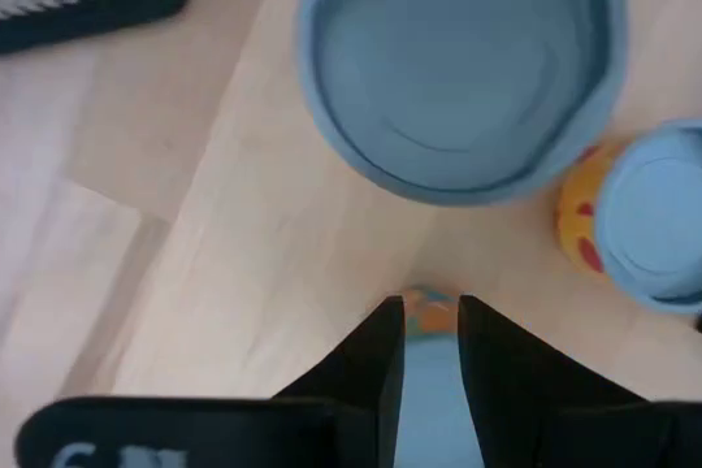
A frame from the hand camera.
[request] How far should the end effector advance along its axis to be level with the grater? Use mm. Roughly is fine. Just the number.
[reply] 71
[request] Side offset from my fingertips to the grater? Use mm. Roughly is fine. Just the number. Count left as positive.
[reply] 146
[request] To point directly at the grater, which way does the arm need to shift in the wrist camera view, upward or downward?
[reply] up
